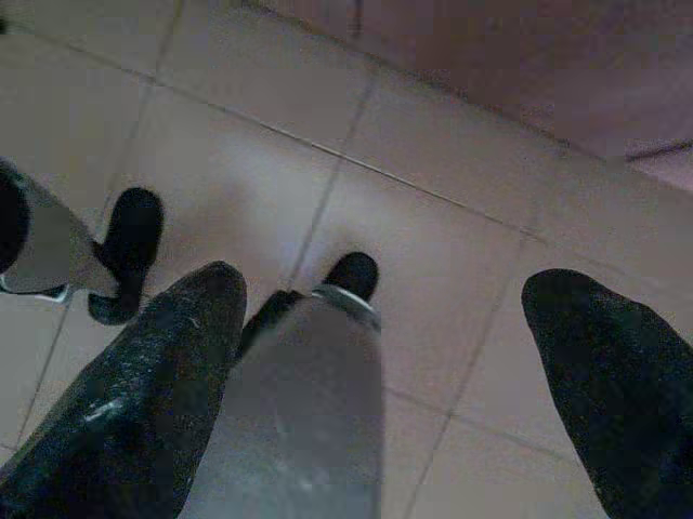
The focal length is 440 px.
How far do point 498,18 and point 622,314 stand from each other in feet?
1.26

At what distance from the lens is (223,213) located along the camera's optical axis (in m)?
0.63

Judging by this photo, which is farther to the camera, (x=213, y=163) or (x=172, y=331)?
(x=213, y=163)

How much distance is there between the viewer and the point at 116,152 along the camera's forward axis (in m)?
0.62

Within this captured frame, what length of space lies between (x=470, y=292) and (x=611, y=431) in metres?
0.60

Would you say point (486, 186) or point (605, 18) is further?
point (486, 186)

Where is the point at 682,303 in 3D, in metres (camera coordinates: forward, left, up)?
(0.655, -0.509, -0.075)

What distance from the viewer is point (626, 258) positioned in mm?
651

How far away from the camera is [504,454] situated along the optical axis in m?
0.68

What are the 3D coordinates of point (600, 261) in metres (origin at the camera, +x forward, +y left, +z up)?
(0.651, -0.382, -0.011)

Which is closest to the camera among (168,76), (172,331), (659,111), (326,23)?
(172,331)

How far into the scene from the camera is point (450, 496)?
26.94 inches

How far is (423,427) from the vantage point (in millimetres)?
671

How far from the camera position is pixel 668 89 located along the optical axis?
0.38 meters

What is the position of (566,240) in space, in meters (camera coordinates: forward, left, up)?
(0.647, -0.329, 0.020)

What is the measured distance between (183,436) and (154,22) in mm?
677

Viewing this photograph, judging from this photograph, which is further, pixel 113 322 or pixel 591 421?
pixel 113 322

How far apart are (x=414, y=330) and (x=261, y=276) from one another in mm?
240

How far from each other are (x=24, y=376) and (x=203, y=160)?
1.353 ft

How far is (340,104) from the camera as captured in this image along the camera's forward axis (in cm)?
61.9

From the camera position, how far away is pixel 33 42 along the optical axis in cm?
59.8

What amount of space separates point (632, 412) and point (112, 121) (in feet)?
2.27

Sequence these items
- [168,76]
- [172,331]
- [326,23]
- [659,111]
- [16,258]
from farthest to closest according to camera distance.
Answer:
[168,76], [326,23], [659,111], [16,258], [172,331]
